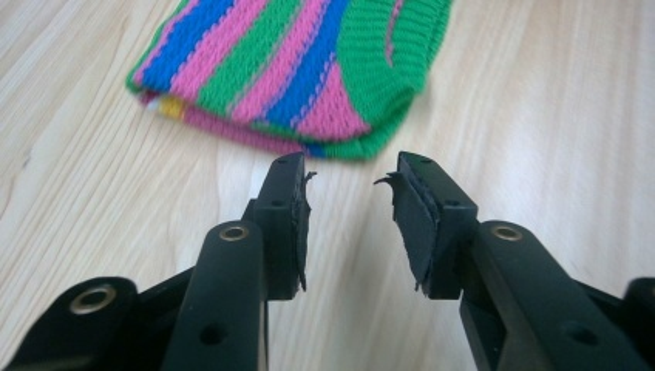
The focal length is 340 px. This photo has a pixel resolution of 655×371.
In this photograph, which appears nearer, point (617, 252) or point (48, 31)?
point (617, 252)

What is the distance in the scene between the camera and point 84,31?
21.1 centimetres

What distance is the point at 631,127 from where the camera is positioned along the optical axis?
0.141 metres

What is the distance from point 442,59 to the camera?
166 mm

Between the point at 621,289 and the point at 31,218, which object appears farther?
the point at 31,218

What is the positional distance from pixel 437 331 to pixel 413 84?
0.337 ft

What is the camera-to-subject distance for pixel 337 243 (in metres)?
0.141

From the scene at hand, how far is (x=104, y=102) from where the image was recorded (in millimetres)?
187

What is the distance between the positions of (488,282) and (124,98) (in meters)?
0.201

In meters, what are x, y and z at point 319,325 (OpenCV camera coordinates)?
(-0.003, 0.055, 0.131)

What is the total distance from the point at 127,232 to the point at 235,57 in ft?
0.324

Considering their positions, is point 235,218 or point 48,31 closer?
point 235,218

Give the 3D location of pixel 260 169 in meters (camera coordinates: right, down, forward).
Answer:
(-0.032, -0.008, 0.158)

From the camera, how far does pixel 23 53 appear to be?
211 mm

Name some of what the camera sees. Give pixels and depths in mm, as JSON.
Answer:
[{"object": "knit", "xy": [295, 64], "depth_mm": 162}]

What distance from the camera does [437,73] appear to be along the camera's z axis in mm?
163

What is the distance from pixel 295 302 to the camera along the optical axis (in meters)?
0.135
